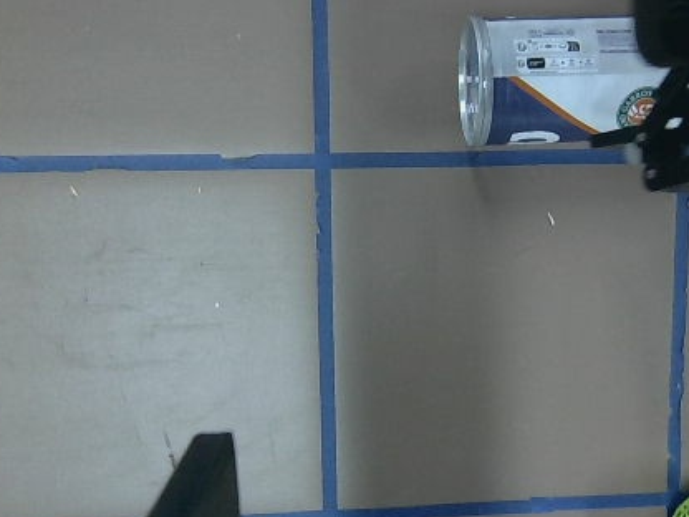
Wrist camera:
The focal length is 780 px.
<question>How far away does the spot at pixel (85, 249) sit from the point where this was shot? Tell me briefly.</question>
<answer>From the viewpoint of this photo, the spot at pixel (85, 249) is 19.6 inches away.</answer>
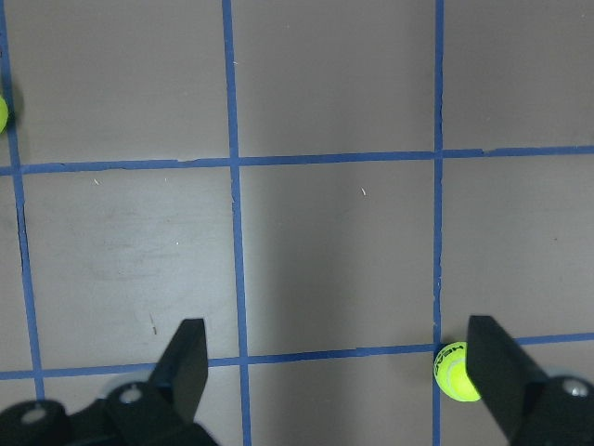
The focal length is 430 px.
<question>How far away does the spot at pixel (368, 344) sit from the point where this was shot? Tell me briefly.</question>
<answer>From the viewpoint of this photo, the spot at pixel (368, 344) is 20.9 inches away.</answer>
